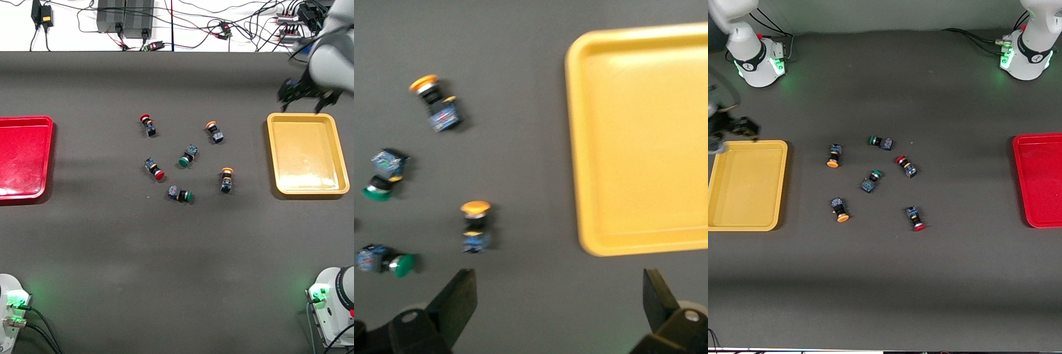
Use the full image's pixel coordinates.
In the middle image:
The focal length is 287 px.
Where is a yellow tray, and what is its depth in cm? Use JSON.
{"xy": [667, 139], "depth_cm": 44.4}
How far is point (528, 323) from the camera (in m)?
0.52
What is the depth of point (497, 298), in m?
0.51
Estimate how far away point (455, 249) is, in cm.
49.3
